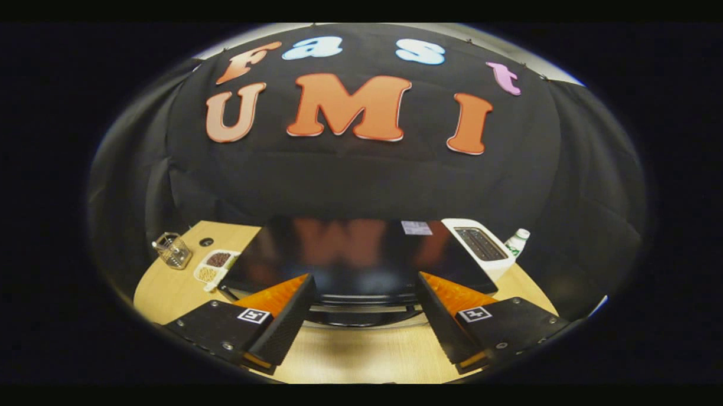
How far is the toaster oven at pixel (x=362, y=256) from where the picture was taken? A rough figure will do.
approximately 11 inches
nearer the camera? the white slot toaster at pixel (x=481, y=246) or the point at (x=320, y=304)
the point at (x=320, y=304)
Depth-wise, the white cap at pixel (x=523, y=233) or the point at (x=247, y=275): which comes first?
the point at (x=247, y=275)
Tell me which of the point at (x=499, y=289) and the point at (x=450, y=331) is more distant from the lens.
the point at (x=499, y=289)
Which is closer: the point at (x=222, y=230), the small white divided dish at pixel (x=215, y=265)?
the small white divided dish at pixel (x=215, y=265)
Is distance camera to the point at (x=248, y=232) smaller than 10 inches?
no
